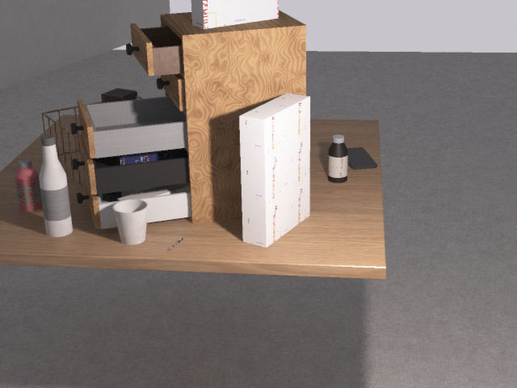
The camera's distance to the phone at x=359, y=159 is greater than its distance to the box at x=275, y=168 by 0.51 m.
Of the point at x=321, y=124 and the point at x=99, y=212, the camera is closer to the point at x=99, y=212.
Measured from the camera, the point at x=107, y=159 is 2.07 m away.
